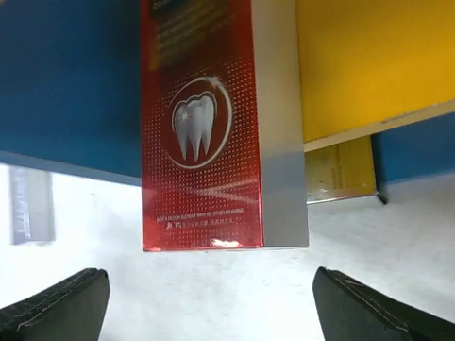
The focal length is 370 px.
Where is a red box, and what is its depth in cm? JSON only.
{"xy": [225, 183], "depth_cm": 13.3}
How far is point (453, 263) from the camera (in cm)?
24.3
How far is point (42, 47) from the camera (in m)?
0.147
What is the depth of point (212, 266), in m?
0.355
